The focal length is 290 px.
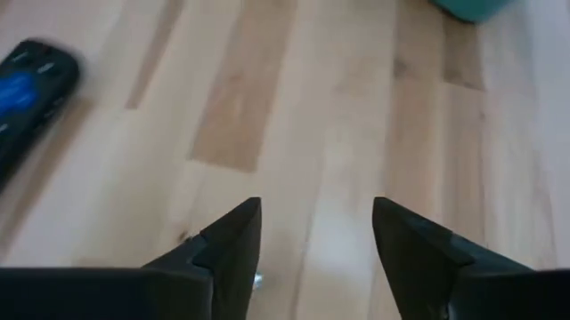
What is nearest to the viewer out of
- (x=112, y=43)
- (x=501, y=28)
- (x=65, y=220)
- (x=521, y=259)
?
(x=65, y=220)

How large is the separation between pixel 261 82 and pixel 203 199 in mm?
99

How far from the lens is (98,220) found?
0.176 metres

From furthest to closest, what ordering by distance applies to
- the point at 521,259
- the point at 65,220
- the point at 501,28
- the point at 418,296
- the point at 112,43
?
1. the point at 501,28
2. the point at 112,43
3. the point at 521,259
4. the point at 65,220
5. the point at 418,296

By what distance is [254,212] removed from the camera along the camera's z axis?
0.091 metres

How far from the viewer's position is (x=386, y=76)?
0.236 m

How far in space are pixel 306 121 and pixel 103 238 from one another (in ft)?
0.498

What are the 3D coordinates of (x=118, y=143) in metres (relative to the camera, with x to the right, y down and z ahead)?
(-0.115, -0.012, 0.194)

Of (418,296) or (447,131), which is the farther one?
(447,131)

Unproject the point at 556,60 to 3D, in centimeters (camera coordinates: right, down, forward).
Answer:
(24.4, -9.2, 26.2)

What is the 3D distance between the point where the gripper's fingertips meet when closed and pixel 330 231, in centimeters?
8.5

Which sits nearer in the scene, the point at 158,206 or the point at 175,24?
the point at 158,206

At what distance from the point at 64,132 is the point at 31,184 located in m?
0.038

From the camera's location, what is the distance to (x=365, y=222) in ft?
0.632

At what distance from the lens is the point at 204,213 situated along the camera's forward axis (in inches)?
7.22

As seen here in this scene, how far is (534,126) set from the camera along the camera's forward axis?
0.767 ft

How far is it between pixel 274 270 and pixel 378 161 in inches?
4.12

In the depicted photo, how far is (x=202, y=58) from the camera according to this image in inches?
8.83

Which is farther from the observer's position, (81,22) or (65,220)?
(81,22)

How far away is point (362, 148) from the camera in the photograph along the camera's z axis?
0.211 metres

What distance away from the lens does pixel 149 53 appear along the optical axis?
22.1cm

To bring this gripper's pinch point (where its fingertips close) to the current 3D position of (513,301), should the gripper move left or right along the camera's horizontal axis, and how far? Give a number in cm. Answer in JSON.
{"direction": "right", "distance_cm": 2.6}

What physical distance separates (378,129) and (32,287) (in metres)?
0.212

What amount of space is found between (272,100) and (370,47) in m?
0.100

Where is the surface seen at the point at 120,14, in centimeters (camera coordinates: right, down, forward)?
(-13.6, -11.9, 23.1)

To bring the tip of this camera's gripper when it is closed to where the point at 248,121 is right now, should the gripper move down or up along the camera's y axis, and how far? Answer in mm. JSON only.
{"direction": "up", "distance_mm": 48}

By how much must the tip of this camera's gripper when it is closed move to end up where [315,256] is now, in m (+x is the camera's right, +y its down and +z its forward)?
(0.006, 0.041, 0.072)
